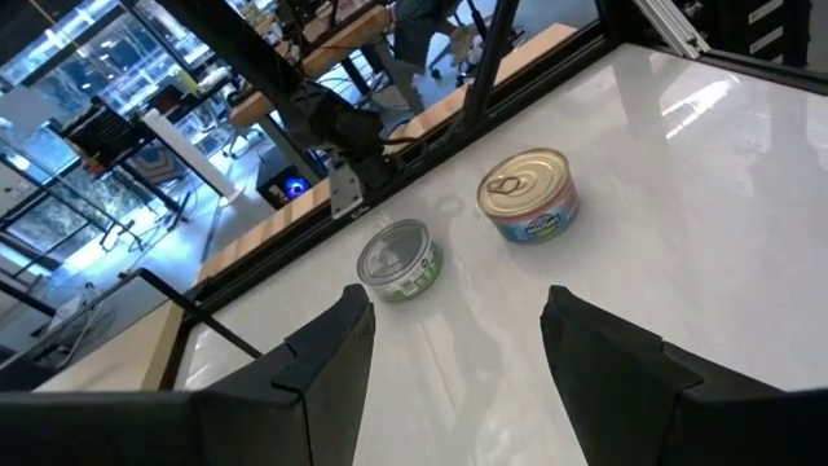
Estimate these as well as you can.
(1) how much do we shift the wrist sideways to center the fingers on the can @ (527, 196)
Reply in plain English.
Solution: The sideways correction needed to align the end effector with the can @ (527, 196) is 83 millimetres right.
(2) How far must you still advance to be level with the can @ (527, 196)? Reply in plain English.
Solution: The fingertips would draw level with the can @ (527, 196) after a forward move of 258 millimetres.
